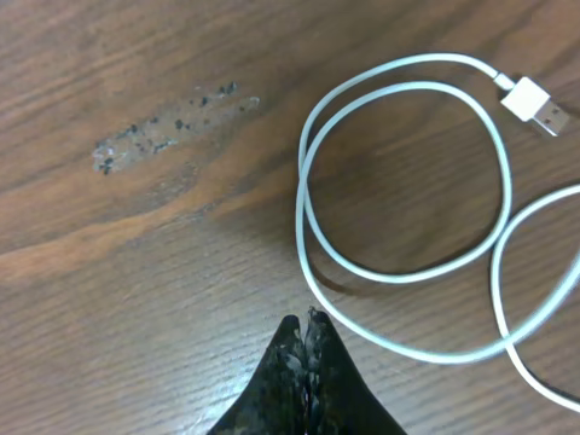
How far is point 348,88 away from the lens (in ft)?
0.56

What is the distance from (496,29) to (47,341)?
0.24 m

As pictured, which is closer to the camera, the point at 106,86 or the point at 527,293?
the point at 527,293

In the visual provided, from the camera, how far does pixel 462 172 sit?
6.45 inches

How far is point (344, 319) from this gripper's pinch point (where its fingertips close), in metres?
0.07

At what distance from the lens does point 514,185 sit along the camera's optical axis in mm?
162

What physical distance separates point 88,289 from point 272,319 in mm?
84

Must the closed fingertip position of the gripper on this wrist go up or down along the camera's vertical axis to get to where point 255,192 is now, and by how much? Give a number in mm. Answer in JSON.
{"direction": "up", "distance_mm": 45}

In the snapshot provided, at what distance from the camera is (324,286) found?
16.7 cm

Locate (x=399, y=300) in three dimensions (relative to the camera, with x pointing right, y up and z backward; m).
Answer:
(0.046, -0.035, -0.164)

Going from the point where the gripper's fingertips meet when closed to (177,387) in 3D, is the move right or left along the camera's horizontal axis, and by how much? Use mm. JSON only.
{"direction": "left", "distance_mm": 50}

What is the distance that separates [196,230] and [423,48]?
12.7 centimetres

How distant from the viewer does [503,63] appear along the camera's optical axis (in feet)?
0.54

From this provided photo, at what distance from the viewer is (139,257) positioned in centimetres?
17.5

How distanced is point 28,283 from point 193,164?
9.4 centimetres

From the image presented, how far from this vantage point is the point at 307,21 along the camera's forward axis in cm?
17.4

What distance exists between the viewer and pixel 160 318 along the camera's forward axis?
0.568ft

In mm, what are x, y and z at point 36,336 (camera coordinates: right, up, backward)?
(-115, -54, -178)

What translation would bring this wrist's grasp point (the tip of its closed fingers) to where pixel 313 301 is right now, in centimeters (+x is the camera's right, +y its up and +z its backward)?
(0.9, -0.1, -7.2)

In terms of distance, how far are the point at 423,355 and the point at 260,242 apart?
0.272 ft

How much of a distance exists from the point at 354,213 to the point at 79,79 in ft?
0.46

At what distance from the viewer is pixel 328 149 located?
0.17m

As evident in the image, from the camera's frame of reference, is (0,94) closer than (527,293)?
No

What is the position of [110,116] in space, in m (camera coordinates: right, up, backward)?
(-0.082, 0.046, -0.180)
